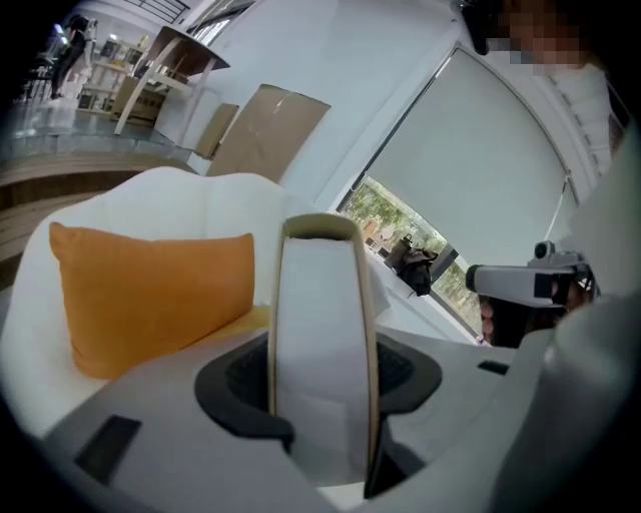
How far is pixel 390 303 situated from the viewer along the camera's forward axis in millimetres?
472

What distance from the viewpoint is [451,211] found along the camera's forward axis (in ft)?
2.799

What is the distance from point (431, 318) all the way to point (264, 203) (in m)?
1.188

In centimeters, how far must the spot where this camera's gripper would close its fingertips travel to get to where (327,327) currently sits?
4.9

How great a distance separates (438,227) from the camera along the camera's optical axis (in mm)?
905

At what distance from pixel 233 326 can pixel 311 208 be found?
0.419 meters

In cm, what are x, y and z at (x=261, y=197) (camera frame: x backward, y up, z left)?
(-41.7, 17.1, 17.3)

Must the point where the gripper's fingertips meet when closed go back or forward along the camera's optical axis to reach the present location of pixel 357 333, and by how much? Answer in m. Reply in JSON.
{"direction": "back", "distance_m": 0.044}

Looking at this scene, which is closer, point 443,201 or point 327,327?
point 327,327

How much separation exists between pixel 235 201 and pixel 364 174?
2.964 ft

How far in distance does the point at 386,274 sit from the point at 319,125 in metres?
0.989

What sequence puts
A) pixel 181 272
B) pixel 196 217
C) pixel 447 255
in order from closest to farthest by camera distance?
pixel 181 272 < pixel 196 217 < pixel 447 255

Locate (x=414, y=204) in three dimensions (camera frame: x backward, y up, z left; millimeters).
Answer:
(-911, 347, -643)

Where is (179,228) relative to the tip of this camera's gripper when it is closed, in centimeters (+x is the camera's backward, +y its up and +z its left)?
(-15.1, 11.2, 31.8)

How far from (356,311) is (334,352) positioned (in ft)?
0.072

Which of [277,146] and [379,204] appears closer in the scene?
[277,146]

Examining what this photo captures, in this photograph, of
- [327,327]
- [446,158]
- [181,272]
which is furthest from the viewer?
[446,158]

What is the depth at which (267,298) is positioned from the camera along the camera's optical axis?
41.0cm

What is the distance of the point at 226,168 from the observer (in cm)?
90.2

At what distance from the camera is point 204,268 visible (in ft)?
0.696

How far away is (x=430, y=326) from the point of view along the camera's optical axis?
90.1 cm

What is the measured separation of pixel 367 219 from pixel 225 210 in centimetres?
102.3

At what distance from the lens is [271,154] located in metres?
0.833

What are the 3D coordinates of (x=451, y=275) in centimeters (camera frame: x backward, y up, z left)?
(-108.8, -17.4, -116.0)

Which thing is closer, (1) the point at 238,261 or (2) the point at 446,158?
(1) the point at 238,261

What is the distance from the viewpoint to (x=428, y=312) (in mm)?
859

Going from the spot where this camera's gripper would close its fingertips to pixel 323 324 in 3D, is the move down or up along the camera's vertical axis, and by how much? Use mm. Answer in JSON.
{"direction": "up", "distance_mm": 22}
